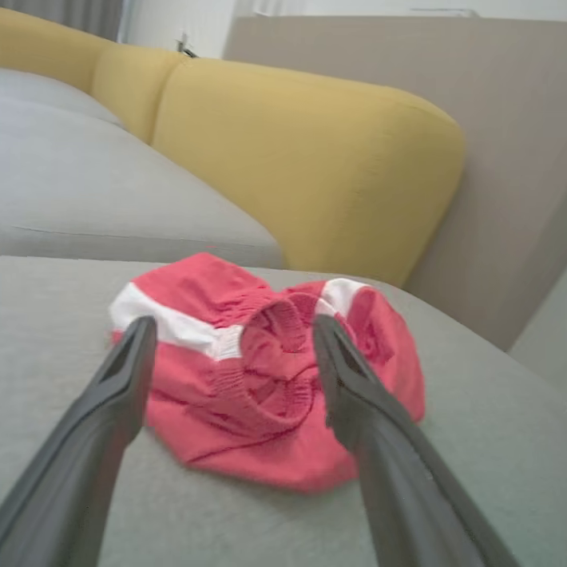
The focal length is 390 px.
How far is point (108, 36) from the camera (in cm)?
311.8
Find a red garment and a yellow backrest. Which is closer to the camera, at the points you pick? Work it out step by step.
Red garment: at (236, 396), depth ≈ 20.1 cm
Yellow backrest: at (329, 152), depth ≈ 78.2 cm
Depths: 20.1 < 78.2
Closer to the camera: red garment
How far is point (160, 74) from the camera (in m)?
1.560
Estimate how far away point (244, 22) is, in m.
1.616
